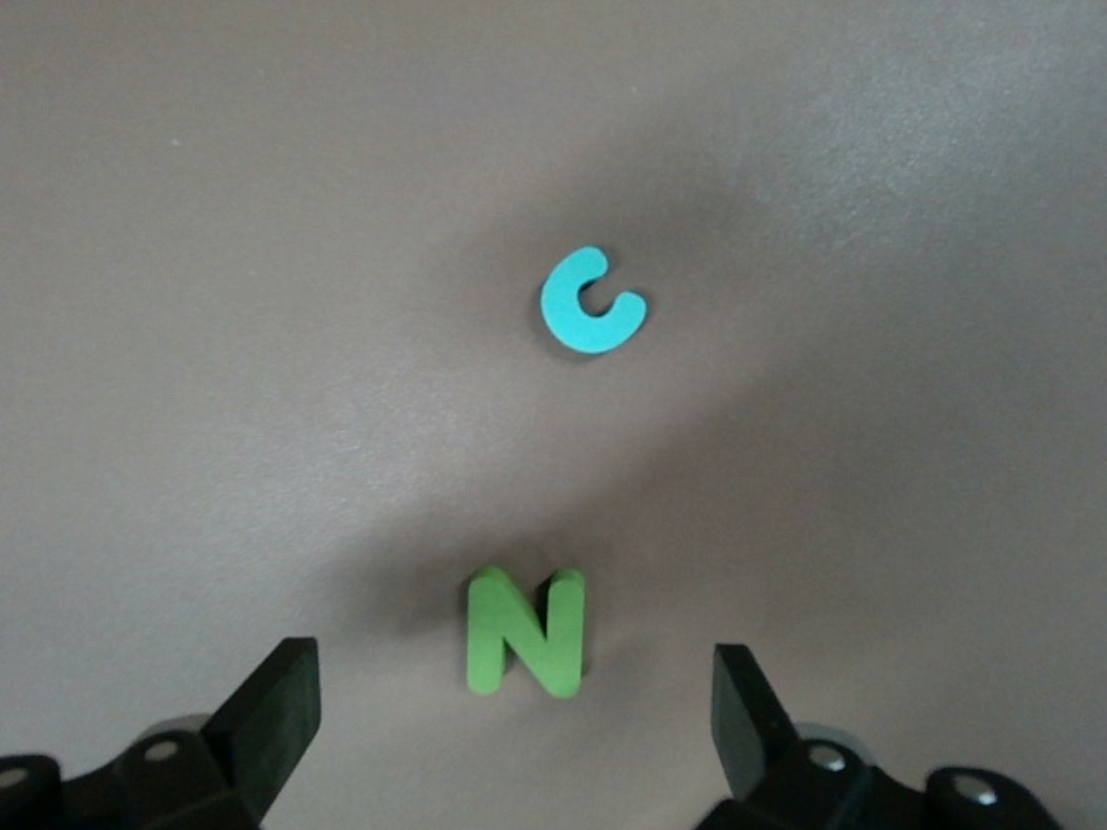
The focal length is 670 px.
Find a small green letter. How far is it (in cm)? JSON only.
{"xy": [502, 614], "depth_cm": 17.3}
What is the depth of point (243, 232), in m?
0.17
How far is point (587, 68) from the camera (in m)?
0.17
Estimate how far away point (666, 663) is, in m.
0.18
